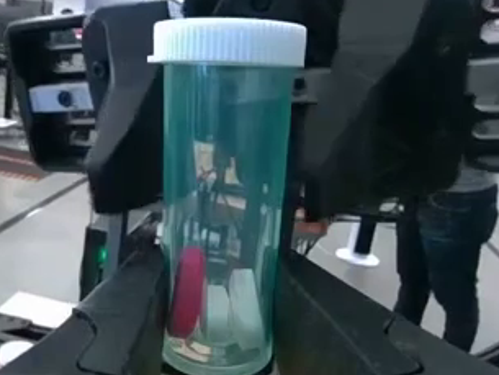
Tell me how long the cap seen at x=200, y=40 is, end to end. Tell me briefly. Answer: Somewhere around 1.0 inches.
